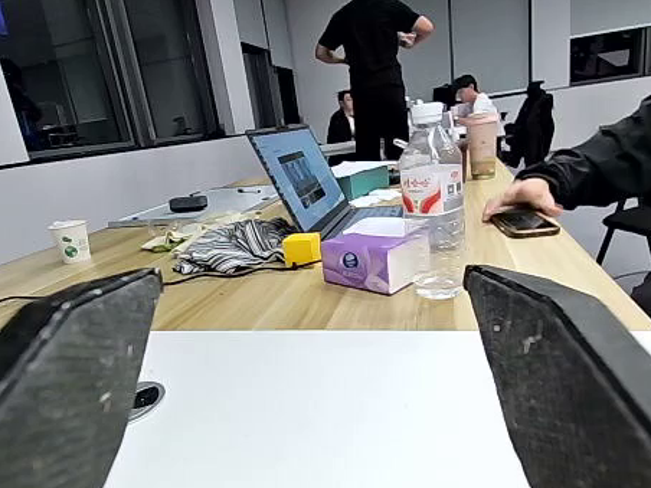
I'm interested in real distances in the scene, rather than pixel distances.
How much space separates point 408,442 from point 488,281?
0.769 feet

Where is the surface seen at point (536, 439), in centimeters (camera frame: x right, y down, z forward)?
(3.5, 3.3, 7.4)

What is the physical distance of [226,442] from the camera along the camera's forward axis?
30.9 cm

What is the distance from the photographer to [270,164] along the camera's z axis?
787mm

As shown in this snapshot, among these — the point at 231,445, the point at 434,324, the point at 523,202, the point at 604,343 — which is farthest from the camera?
the point at 523,202

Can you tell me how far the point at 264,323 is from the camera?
539 millimetres

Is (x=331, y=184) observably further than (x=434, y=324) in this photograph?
Yes

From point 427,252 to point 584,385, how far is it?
46.5 cm

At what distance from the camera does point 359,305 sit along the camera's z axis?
21.88 inches

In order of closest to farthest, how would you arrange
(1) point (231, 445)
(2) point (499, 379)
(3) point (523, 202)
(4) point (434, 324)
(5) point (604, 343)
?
(5) point (604, 343) < (2) point (499, 379) < (1) point (231, 445) < (4) point (434, 324) < (3) point (523, 202)

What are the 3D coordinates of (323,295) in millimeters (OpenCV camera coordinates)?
(-3, 72, 603)

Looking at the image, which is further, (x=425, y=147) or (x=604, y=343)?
(x=425, y=147)

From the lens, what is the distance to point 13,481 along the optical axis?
5.3 cm

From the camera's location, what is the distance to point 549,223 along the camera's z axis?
2.539ft

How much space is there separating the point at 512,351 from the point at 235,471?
0.255 m

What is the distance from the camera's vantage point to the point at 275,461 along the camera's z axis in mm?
284

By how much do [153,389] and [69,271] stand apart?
0.627 metres

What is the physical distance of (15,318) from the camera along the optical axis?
0.065 m

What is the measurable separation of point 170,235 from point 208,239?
0.183 meters

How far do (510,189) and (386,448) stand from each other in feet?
2.185

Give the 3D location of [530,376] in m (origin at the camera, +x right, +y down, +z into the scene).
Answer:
(0.035, 0.023, 0.076)

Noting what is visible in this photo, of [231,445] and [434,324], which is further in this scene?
[434,324]

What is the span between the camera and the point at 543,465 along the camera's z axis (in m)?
0.072
